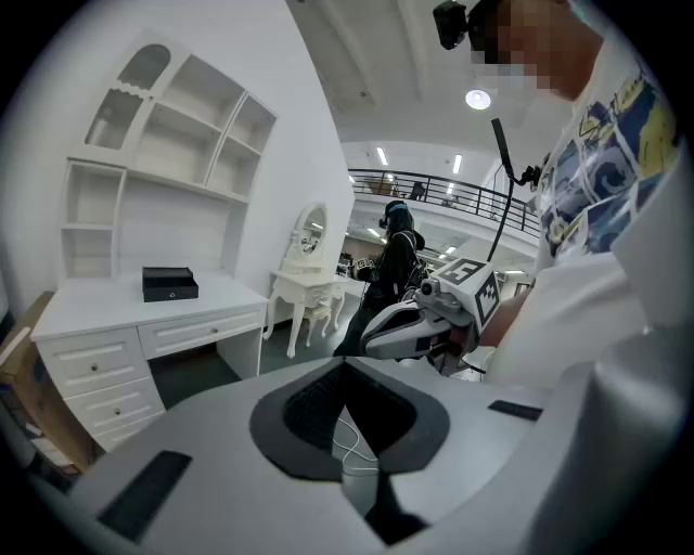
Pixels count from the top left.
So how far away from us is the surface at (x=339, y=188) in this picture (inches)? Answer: ~80.5 in
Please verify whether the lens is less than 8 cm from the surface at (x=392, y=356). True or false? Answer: False
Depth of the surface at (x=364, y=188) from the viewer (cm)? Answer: ~418.2 cm
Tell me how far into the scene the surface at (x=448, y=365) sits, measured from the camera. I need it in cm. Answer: ~19.4 cm
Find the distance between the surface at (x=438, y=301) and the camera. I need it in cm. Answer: ~19.8 cm
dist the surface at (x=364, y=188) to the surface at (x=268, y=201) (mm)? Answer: ~3723 mm
